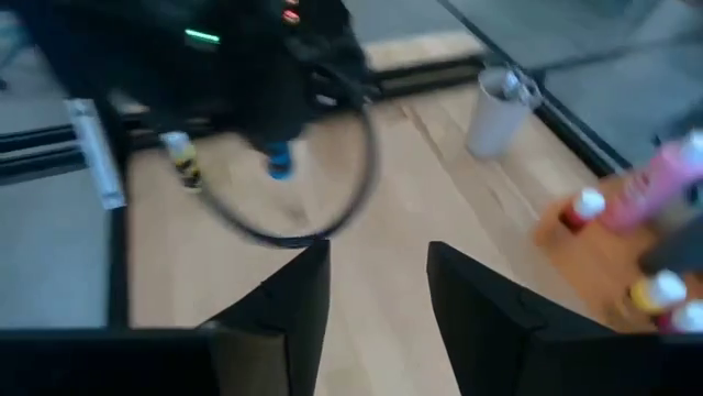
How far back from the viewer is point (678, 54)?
2.490 meters

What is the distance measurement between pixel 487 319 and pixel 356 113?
61.0 cm

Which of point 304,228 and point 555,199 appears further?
point 555,199

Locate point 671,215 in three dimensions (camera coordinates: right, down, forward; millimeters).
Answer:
(464, 28, 509)

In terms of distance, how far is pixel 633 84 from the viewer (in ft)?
7.378

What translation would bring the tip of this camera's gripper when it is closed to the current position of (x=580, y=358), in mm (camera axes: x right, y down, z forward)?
(20, 3, -63)

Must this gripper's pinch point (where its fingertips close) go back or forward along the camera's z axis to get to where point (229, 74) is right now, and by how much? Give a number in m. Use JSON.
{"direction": "forward", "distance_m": 0.125}

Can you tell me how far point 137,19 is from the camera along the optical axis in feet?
0.491

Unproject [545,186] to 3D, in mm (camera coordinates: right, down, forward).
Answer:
(316, -14, 573)

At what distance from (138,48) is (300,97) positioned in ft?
0.330

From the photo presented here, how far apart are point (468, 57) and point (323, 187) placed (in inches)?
17.84

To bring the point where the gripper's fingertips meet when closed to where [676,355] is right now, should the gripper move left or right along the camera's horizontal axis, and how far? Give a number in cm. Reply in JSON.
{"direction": "right", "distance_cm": 2.1}

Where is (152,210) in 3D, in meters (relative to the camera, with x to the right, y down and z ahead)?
(-0.281, 0.022, 0.505)

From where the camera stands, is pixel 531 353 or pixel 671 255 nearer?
pixel 531 353

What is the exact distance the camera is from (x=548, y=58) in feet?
7.820

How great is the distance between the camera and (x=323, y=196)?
53.7 cm

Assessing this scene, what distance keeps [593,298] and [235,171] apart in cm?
53.4

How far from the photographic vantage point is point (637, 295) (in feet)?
1.276

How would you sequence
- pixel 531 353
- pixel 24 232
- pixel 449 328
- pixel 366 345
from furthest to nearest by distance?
pixel 24 232 > pixel 366 345 > pixel 449 328 > pixel 531 353

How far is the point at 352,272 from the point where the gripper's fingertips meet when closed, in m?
0.365

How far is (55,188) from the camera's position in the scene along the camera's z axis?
1.710 ft

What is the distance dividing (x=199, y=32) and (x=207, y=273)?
0.355 m

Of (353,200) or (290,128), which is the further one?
(353,200)

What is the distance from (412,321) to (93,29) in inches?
15.84

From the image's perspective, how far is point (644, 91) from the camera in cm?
220.3

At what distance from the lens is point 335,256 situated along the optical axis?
1.565 ft

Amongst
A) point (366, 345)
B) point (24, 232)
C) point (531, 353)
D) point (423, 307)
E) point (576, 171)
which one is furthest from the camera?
point (576, 171)
